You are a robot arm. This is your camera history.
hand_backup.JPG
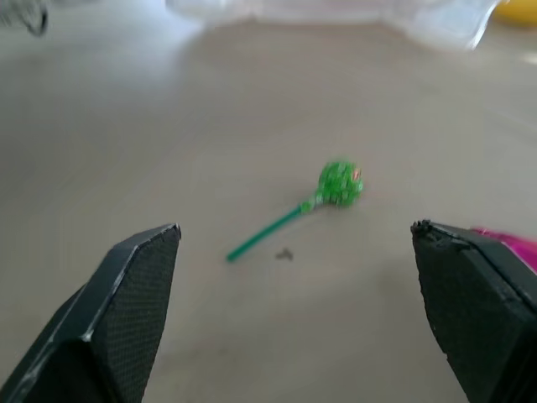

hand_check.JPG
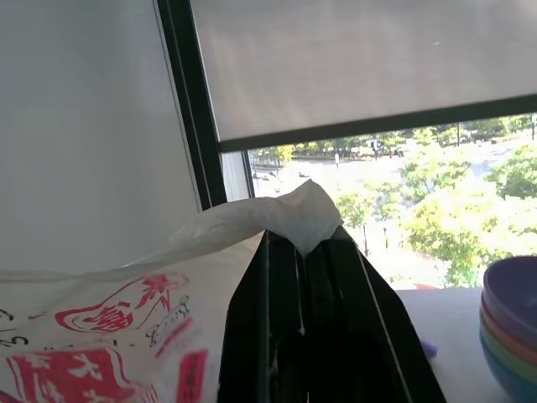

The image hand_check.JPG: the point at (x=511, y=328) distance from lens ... 26.7 cm
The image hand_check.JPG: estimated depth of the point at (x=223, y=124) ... 76.2 cm
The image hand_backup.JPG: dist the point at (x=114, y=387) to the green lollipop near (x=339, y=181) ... 12.1 cm
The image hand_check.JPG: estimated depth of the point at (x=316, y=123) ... 71.6 cm
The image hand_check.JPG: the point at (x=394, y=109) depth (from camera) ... 66.4 cm
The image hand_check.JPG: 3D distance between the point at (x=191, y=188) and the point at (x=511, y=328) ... 73.1 cm
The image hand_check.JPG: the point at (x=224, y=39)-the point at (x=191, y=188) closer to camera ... the point at (x=224, y=39)
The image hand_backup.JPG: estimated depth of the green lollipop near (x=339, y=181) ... 15.5 cm
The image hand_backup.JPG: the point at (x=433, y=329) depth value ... 8.6 cm
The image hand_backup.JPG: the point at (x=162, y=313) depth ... 8.6 cm
